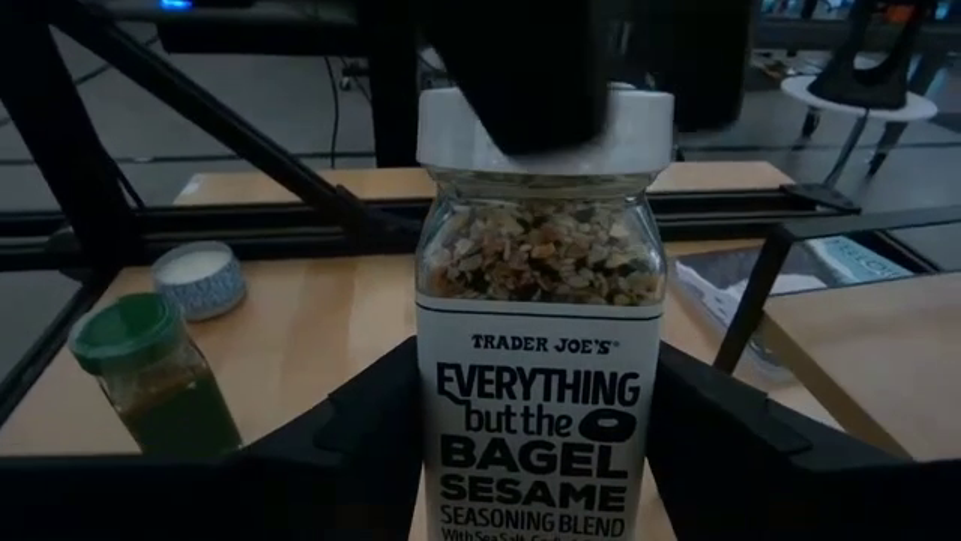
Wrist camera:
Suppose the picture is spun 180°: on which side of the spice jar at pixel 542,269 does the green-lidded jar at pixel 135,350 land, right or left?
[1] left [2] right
[2] right

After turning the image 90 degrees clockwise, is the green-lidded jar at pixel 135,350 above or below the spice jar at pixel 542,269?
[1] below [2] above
[2] above

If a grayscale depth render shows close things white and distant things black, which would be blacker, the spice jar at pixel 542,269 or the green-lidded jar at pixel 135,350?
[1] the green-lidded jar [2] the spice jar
[1] the green-lidded jar

